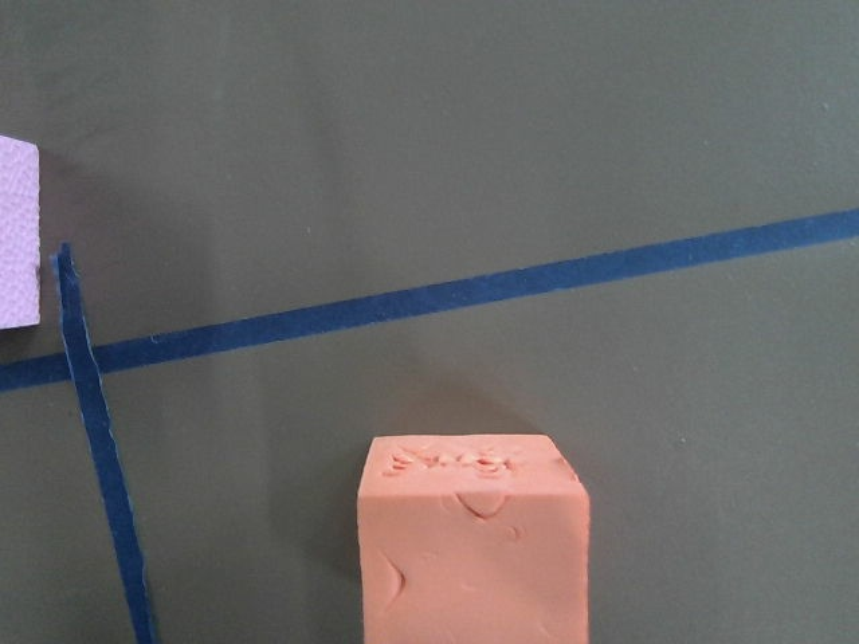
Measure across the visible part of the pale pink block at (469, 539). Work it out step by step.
Physical size: about 5.8 cm
Edge pixels: (360, 539), (587, 539)
Size in pixels = 587 - 360 = 227 px
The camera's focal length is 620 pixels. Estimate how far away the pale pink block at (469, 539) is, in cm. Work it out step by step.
Depth = focal length * physical size / size in pixels = 620 * 5.8 / 227 = 15.8 cm
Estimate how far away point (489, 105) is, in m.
0.21
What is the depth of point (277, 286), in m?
0.21
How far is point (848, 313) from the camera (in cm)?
21.6
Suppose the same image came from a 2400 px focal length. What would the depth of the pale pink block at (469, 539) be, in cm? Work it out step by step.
Depth = focal length * physical size / size in pixels = 2400 * 5.8 / 227 = 61.3 cm
